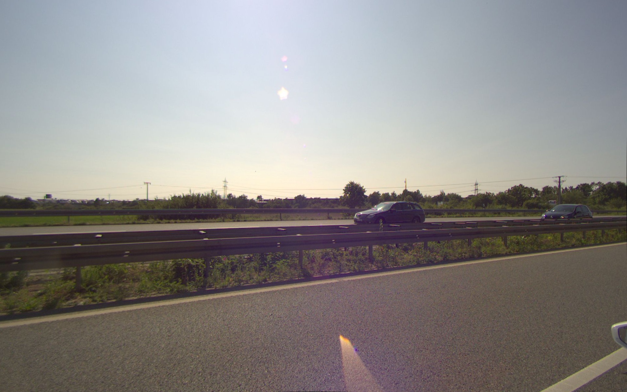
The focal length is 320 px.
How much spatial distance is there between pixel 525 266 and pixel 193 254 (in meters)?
7.14

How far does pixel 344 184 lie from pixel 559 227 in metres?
19.6

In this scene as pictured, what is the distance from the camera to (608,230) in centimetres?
1578

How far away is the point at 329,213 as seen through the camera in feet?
81.1

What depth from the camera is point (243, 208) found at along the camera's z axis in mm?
21358

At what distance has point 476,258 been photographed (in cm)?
818

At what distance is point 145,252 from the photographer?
5306 mm

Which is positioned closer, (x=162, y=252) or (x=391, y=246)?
(x=162, y=252)

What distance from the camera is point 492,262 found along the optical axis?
7.87 meters

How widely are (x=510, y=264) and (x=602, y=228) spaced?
13.4 m

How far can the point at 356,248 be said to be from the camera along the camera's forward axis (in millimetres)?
8720

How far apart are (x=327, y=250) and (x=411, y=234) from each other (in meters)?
2.29

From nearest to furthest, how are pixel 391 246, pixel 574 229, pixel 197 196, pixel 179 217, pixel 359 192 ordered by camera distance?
1. pixel 391 246
2. pixel 574 229
3. pixel 179 217
4. pixel 197 196
5. pixel 359 192

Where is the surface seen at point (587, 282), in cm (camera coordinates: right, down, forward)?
(505, 151, 597)

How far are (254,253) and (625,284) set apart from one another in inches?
282

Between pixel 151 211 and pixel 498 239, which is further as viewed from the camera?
pixel 151 211

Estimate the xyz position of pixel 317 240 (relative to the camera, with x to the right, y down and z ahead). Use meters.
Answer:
(0.03, 0.89, 6.98)

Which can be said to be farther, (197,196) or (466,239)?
(197,196)

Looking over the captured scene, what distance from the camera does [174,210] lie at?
19.1 m

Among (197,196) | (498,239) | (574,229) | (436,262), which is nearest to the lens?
(436,262)

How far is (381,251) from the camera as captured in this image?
8709 mm

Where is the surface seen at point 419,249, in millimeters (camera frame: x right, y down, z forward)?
(2933, 1377, 9063)

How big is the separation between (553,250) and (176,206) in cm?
1821
